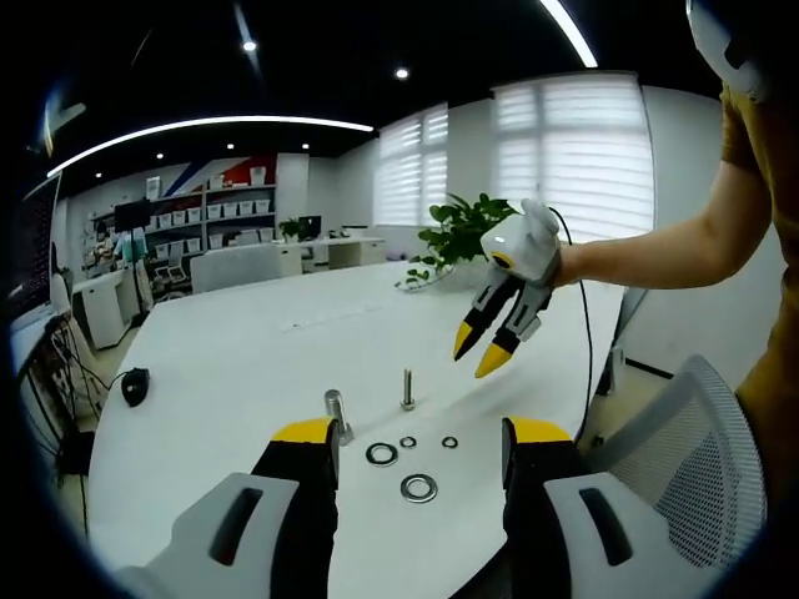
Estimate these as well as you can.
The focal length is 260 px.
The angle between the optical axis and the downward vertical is 73°.
